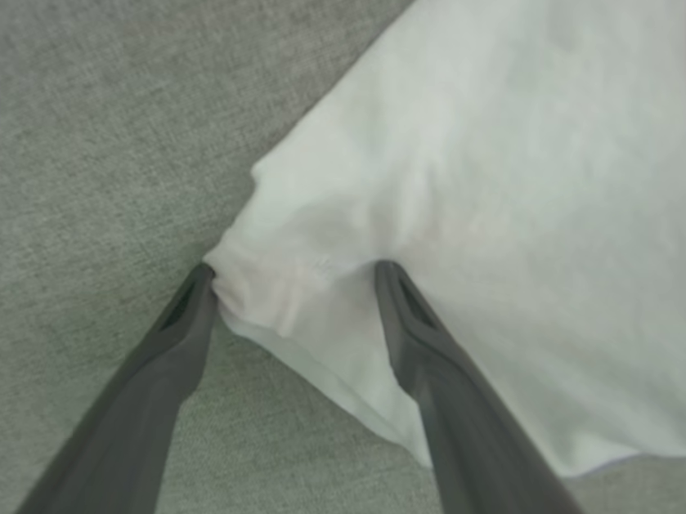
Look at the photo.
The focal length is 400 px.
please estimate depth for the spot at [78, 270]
Approximately 7.9 centimeters.
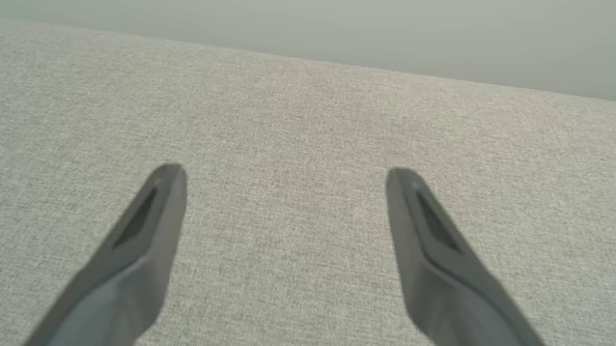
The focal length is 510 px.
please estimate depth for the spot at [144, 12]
Approximately 66.4 centimeters.
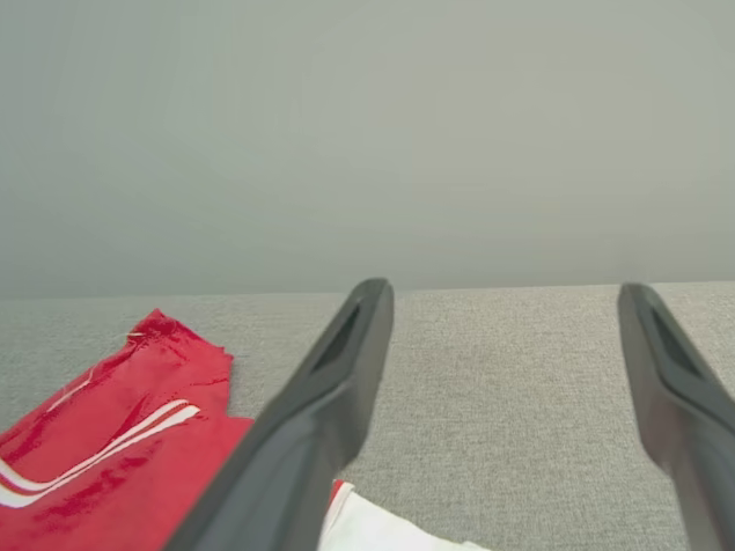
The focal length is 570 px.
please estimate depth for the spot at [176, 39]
Approximately 57.7 centimeters.
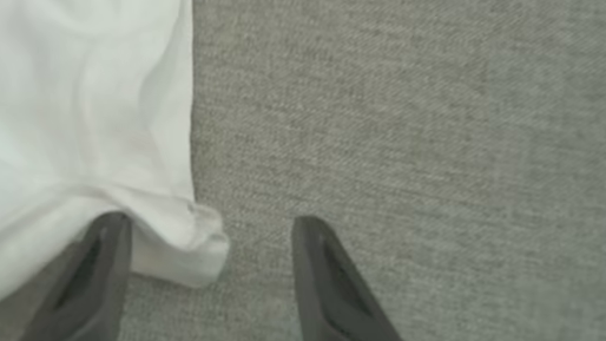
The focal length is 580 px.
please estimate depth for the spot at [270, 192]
Approximately 13.6 centimeters.
